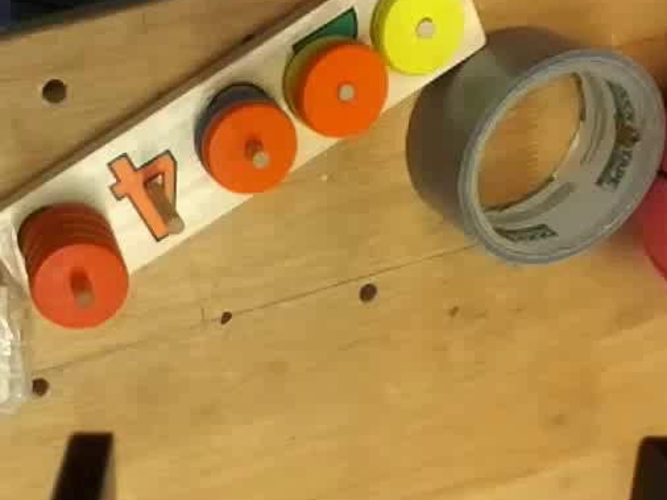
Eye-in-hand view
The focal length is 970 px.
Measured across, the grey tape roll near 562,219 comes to 10 cm.
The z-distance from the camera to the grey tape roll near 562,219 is 43 cm.
